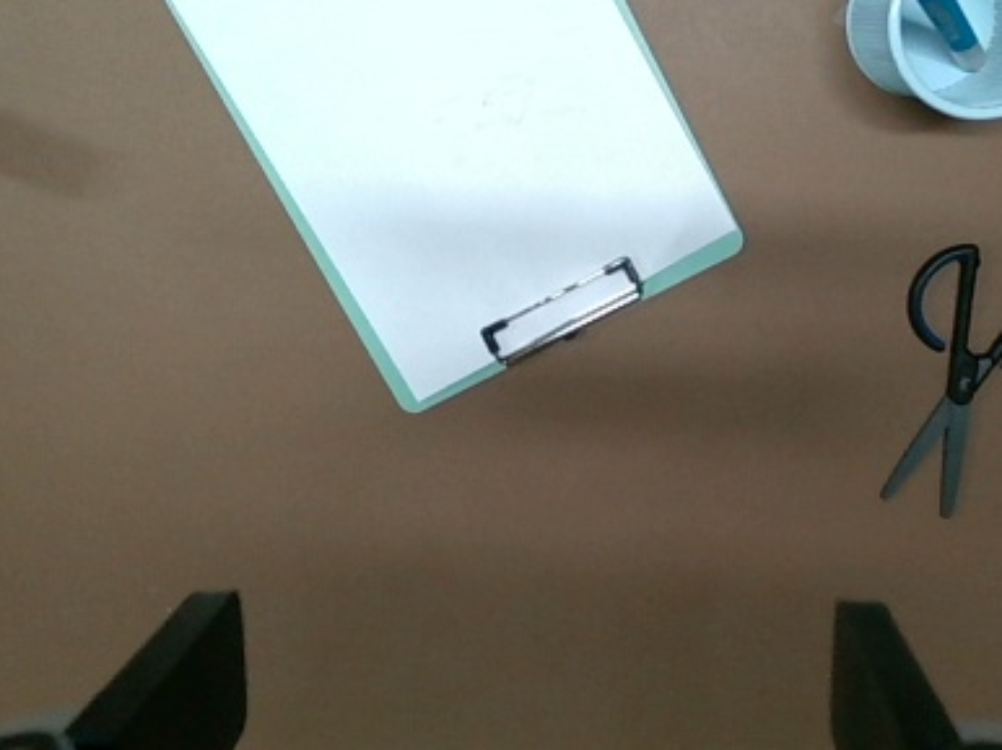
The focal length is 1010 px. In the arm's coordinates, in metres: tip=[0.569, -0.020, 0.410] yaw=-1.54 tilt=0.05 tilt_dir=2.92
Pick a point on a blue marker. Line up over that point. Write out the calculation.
Blue marker: at (946, 14)
Going straight down, the gripper lands at: (596, 245)
Gap right in the image ≈ 0.167 m
Gap up in the image ≈ 0.121 m
Image right, in the arm's axes = (cos(yaw), sin(yaw)) = (cos(-1.54), sin(-1.54)) = (0.031, -1.000)
Image up, in the arm's axes = (-sin(yaw), cos(yaw)) = (1.000, 0.031)
Move = gap right * image right + gap up * image up = 0.167 * (0.031, -1.000) + 0.121 * (1.000, 0.031) = (0.126, -0.163) m
Target = tip + move = (0.569, -0.020) + (0.126, -0.163) = (0.695, -0.183) m
Length of the move = sqrt(0.126^2 + (-0.163)^2) = 0.206 m
Lined up to begin with (within 0.02 m)? 0.206 >= 0.02, so no
